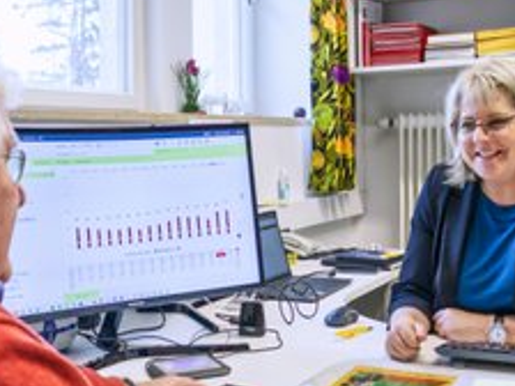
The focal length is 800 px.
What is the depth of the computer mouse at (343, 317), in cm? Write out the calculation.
Opposite edges: (324, 323), (357, 311)
Physical size ≈ 7.7 cm
Size in pixels = √((357 − 324)² + (323 − 311)²) = 35 px
Depth = focal length × physical size / size in pixels = 800 × 7.7 / 35 = 176.0 cm
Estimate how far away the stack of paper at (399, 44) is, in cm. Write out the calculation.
Opposite edges: (366, 33), (434, 31)
Physical size ≈ 29.9 cm
Size in pixels = √((434 − 366)² + (33 − 31)²) = 68 px
Depth = focal length × physical size / size in pixels = 800 × 29.9 / 68 = 351.8 cm
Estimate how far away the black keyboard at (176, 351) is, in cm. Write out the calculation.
Opposite edges: (84, 363), (247, 343)
Physical size ≈ 31.9 cm
Size in pixels = √((247 − 84)² + (363 − 343)²) = 164 px
Depth = focal length × physical size / size in pixels = 800 × 31.9 / 164 = 155.6 cm
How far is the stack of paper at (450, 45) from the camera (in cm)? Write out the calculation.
Opposite edges: (425, 49), (475, 46)
Physical size ≈ 21.7 cm
Size in pixels = √((475 − 425)² + (49 − 46)²) = 50 px
Depth = focal length × physical size / size in pixels = 800 × 21.7 / 50 = 347.2 cm
